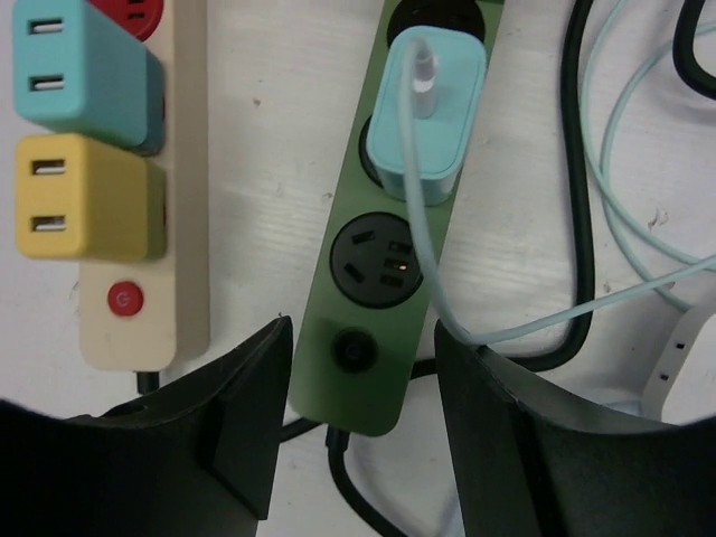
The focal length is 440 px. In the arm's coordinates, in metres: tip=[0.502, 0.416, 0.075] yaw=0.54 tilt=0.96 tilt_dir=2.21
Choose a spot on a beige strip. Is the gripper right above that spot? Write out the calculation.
Beige strip: at (185, 168)
Where the gripper would land: (369, 326)
Gap right in the picture ~ -0.081 m
Gap up in the picture ~ 0.067 m
Picture right, in the arm's axes = (cos(yaw), sin(yaw)) = (cos(0.54), sin(0.54)) = (0.858, 0.514)
Picture up, in the arm's axes = (-sin(yaw), cos(yaw)) = (-0.514, 0.858)
Move = gap right * picture right + gap up * picture up = -0.081 * (0.858, 0.514) + 0.067 * (-0.514, 0.858) = (-0.104, 0.016) m
New position = tip + move = (0.502, 0.416) + (-0.104, 0.016) = (0.398, 0.432) m
Distance to move = sqrt((-0.104)**2 + 0.016**2) = 0.105 m
Lined up (within 0.02 m)? 0.105 >= 0.02, so no
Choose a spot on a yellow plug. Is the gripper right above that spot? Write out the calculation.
Yellow plug: at (84, 196)
Where the gripper would land: (369, 326)
Gap right in the picture ~ -0.084 m
Gap up in the picture ~ 0.042 m
Picture right, in the arm's axes = (cos(yaw), sin(yaw)) = (cos(0.54), sin(0.54)) = (0.858, 0.514)
Picture up, in the arm's axes = (-sin(yaw), cos(yaw)) = (-0.514, 0.858)
Move = gap right * picture right + gap up * picture up = -0.084 * (0.858, 0.514) + 0.042 * (-0.514, 0.858) = (-0.094, -0.007) m
New position = tip + move = (0.502, 0.416) + (-0.094, -0.007) = (0.408, 0.409) m
Distance to move = sqrt((-0.094)**2 + (-0.007)**2) = 0.094 m
Lined up (within 0.02 m)? 0.094 >= 0.02, so no
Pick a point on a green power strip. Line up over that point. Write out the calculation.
Green power strip: at (386, 285)
Where the gripper would land: (369, 326)
Gap right in the picture ~ 0.006 m
Gap up in the picture ~ 0.016 m
Picture right, in the arm's axes = (cos(yaw), sin(yaw)) = (cos(0.54), sin(0.54)) = (0.858, 0.514)
Picture up, in the arm's axes = (-sin(yaw), cos(yaw)) = (-0.514, 0.858)
Move = gap right * picture right + gap up * picture up = 0.006 * (0.858, 0.514) + 0.016 * (-0.514, 0.858) = (-0.003, 0.017) m
New position = tip + move = (0.502, 0.416) + (-0.003, 0.017) = (0.499, 0.433) m
Distance to move = sqrt((-0.003)**2 + 0.017**2) = 0.017 m
Lined up before moving (within 0.02 m)? 0.017 < 0.02, so yes
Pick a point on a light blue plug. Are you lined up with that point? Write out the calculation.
Light blue plug: at (427, 112)
Where the gripper would land: (369, 326)
Gap right in the picture ~ 0.022 m
Gap up in the picture ~ 0.060 m
Picture right, in the arm's axes = (cos(yaw), sin(yaw)) = (cos(0.54), sin(0.54)) = (0.858, 0.514)
Picture up, in the arm's axes = (-sin(yaw), cos(yaw)) = (-0.514, 0.858)
Move = gap right * picture right + gap up * picture up = 0.022 * (0.858, 0.514) + 0.060 * (-0.514, 0.858) = (-0.012, 0.063) m
New position = tip + move = (0.502, 0.416) + (-0.012, 0.063) = (0.490, 0.479) m
Distance to move = sqrt((-0.012)**2 + 0.063**2) = 0.064 m
Lined up (within 0.02 m)? 0.064 >= 0.02, so no
